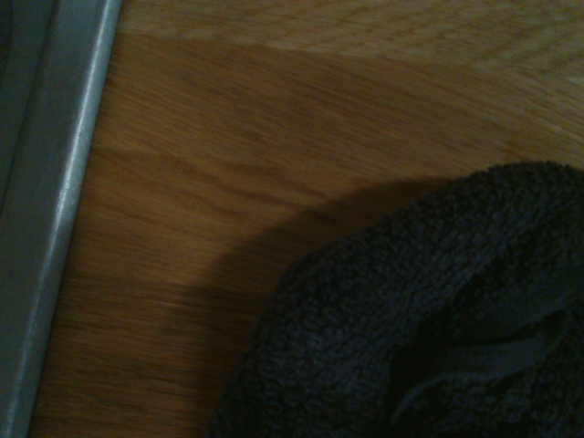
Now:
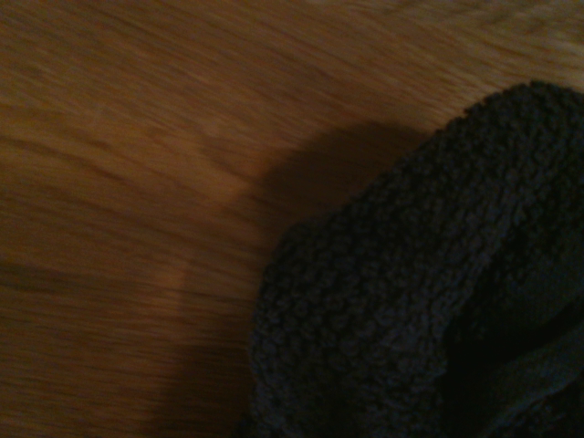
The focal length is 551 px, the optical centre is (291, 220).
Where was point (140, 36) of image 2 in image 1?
[339, 102]
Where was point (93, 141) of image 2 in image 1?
[308, 192]
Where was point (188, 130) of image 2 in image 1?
[385, 178]
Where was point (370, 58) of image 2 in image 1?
[535, 110]
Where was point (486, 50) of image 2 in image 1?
out of view
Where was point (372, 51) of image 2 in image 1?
[537, 104]
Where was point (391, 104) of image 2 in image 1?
[557, 148]
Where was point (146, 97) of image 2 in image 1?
[348, 152]
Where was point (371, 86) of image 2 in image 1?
[539, 133]
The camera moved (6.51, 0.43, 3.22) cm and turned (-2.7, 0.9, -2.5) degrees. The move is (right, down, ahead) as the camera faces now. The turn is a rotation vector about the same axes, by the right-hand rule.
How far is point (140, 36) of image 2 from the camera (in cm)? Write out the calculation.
Match in image 1: (339, 102)
Lens distortion: small
Corrected for the turn = (339, 102) rotated by (2.7, -0.9, 2.5) degrees = (336, 77)
Shift in x = 336 − 140 = 196 px
Pixels from centre = 336 − 291 = 45 px
Depth = (focal length × move right − pixels from centre × move ahead) / shift = (551 × 6.51 − 45 × 3.22) / 196 = (3587.01 − 144.9) / 196 = 3442.11 / 196 = 17.6 cm
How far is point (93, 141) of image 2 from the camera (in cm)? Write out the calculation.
Match in image 1: (308, 192)
Lens distortion: small
Corrected for the turn = (308, 192) rotated by (2.7, -0.9, 2.5) degrees = (301, 166)
Shift in x = 301 − 93 = 208 px
Pixels from centre = 301 − 291 = 10 px
Depth = (focal length × move right − pixels from centre × move ahead) / shift = (551 × 6.51 − 10 × 3.22) / 208 = (3587.01 − 32.2) / 208 = 3554.81 / 208 = 17.1 cm
